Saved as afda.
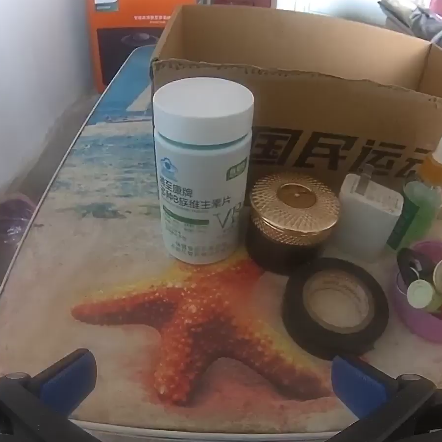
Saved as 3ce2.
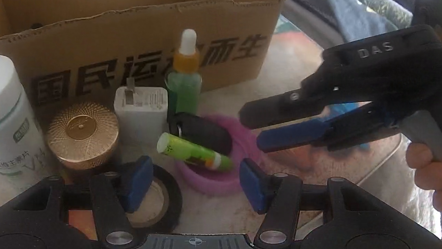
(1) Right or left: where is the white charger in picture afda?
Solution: right
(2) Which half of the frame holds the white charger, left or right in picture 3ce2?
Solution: left
